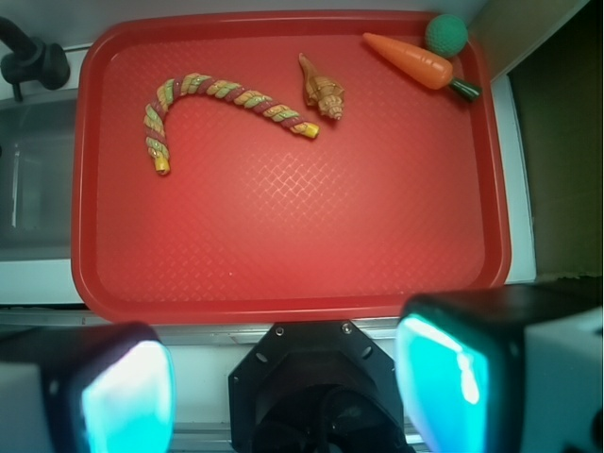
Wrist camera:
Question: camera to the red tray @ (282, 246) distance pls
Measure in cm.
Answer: Roughly 29.0 cm

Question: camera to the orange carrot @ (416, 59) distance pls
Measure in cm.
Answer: Roughly 28.9 cm

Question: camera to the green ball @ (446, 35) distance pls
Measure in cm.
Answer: Roughly 28.3 cm

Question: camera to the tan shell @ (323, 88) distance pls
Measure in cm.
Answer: Roughly 28.0 cm

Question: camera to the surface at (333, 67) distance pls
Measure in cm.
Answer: Roughly 30.5 cm

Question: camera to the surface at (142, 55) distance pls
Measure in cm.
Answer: Roughly 30.2 cm

